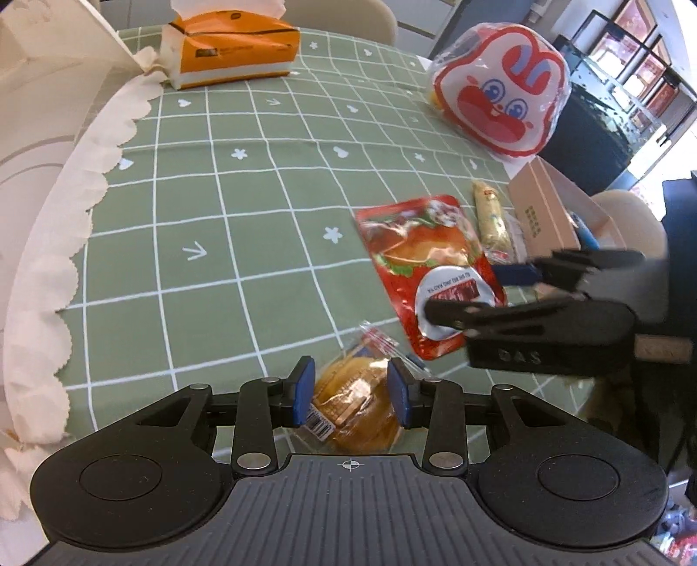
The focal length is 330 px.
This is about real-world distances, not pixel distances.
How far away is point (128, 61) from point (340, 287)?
36.1 cm

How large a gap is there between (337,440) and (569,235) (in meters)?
0.296

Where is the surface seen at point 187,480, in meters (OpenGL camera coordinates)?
(-0.032, -0.038, -0.050)

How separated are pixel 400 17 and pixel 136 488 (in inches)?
60.16

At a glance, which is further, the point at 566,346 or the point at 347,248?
the point at 347,248

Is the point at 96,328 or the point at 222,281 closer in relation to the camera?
the point at 96,328

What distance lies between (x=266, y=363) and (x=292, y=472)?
4.80 inches

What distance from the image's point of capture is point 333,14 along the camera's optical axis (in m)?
0.614

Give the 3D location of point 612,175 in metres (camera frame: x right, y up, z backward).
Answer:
(1.596, 0.682, -1.415)

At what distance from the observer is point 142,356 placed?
0.149 m

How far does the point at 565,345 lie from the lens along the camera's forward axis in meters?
0.114

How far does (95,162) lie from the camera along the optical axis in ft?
0.619

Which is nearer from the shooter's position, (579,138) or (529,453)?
(529,453)

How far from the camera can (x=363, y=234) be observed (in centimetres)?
25.1

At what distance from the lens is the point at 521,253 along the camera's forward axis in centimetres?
31.7

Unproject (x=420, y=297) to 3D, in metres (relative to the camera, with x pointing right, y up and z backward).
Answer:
(0.050, -0.007, -0.228)

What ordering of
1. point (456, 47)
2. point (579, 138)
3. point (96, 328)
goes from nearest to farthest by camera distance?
1. point (96, 328)
2. point (456, 47)
3. point (579, 138)

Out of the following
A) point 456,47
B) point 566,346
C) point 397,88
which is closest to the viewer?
point 566,346

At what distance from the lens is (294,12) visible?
58.7 centimetres

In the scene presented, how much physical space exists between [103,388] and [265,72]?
1.245ft

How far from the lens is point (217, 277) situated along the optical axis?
0.190 meters

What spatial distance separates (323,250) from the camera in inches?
9.04

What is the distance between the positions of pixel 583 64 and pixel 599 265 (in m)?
2.518
